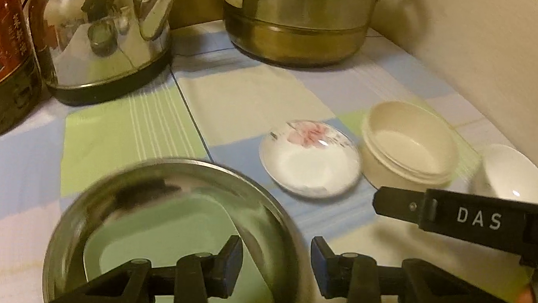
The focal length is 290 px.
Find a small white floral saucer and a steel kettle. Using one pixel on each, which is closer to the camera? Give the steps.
Small white floral saucer: pixel (310, 159), depth ≈ 31.6 cm
Steel kettle: pixel (98, 16), depth ≈ 28.3 cm
Compare the depths: 28.3 < 31.6
Answer: steel kettle
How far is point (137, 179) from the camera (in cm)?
24.7
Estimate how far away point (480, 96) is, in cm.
43.3
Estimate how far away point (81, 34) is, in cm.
28.7
